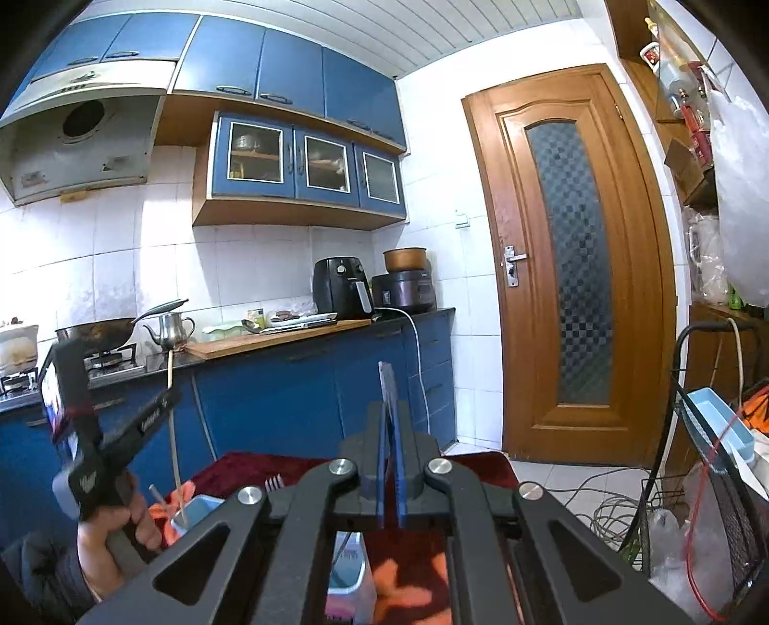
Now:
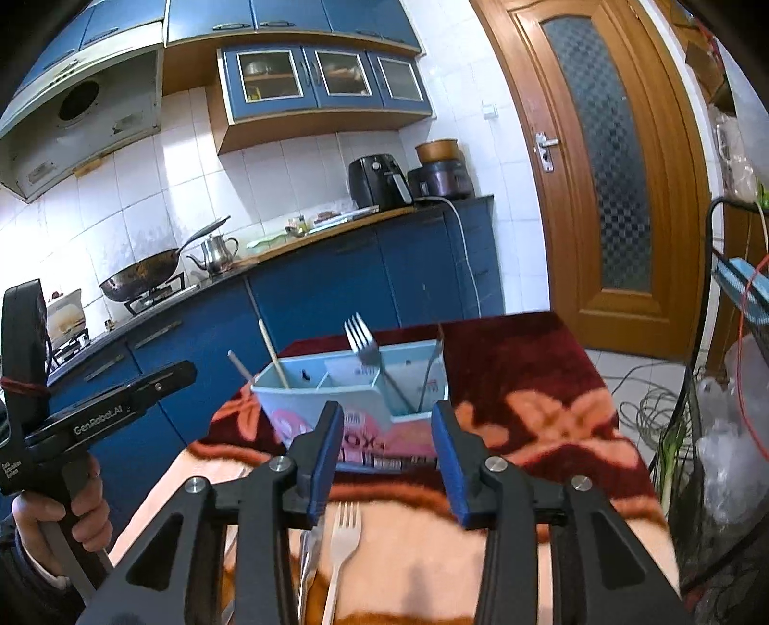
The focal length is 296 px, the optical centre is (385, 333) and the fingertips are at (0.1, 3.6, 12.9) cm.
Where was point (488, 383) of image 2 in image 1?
[414, 546]
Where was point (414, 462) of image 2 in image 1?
[330, 618]
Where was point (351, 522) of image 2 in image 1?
out of view
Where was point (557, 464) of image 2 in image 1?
out of view
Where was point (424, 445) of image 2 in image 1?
[339, 609]
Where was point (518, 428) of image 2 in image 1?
[443, 591]
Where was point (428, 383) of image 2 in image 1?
[346, 551]
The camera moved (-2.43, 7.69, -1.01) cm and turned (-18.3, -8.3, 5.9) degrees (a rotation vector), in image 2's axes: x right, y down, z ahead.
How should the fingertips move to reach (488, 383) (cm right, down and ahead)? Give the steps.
Match in image 1: (414, 546)
Lens distortion: too large to triangulate
Estimated depth ≈ 35.4 cm
Right of the camera ≈ 13.0 cm
Down from the camera ≈ 6.2 cm
Offset = (right, down, depth) - fingertips = (13.0, 6.2, 35.4) - (0.1, 3.6, 12.9) = (12.9, 2.6, 22.5) cm
Would the fingertips close on that exact spot? no
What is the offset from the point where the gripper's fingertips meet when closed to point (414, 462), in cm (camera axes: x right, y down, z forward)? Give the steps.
Match in image 1: (330, 618)
Lens distortion: too large to triangulate
Estimated depth ≈ 26.2 cm
Right of the camera ≈ 2.8 cm
Down from the camera ≈ 12.3 cm
Offset = (right, down, depth) - fingertips = (2.8, 12.3, 26.2) - (0.1, 3.6, 12.9) = (2.7, 8.7, 13.3) cm
Would the fingertips close on that exact spot? no
